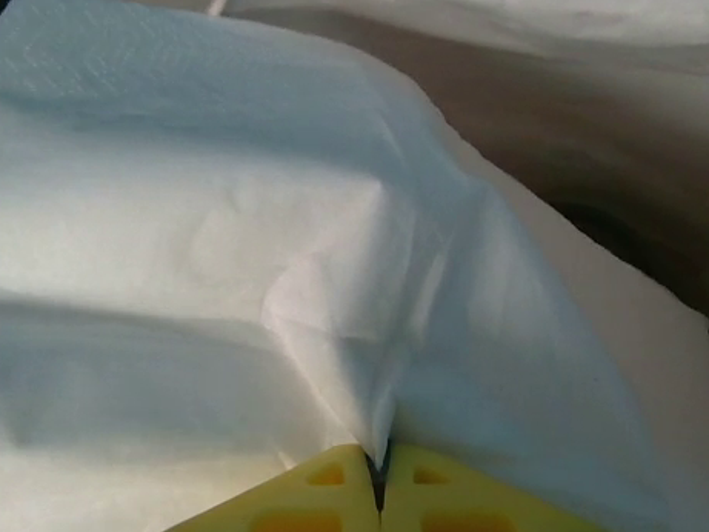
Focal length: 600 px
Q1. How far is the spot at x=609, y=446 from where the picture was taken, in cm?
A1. ~9.9 centimeters

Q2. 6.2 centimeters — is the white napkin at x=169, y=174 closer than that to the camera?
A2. No

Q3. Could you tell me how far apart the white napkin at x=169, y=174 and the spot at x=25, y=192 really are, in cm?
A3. ~2.7 centimeters

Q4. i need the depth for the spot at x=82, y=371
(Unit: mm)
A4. ~109 millimeters

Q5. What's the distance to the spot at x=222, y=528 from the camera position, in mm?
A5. ~68 millimeters

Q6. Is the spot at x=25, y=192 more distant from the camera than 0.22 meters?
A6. No

